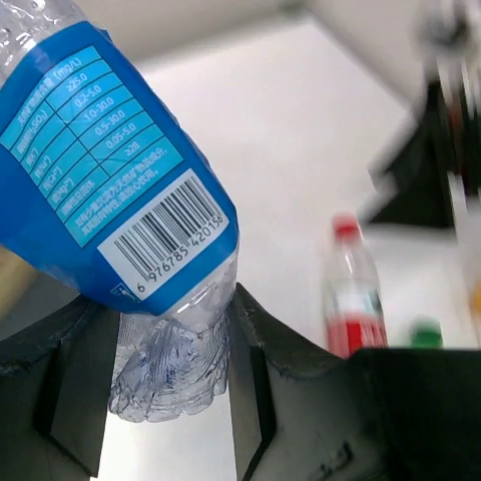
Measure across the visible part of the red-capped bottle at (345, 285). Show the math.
True size ≈ 7.4 cm
Opposite edges: (324, 288), (378, 281)
Size in pixels = √((378 - 324)² + (288 - 281)²) = 54 px
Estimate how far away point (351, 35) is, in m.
0.746
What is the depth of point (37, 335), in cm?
8.9
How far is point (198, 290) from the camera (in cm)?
10.7
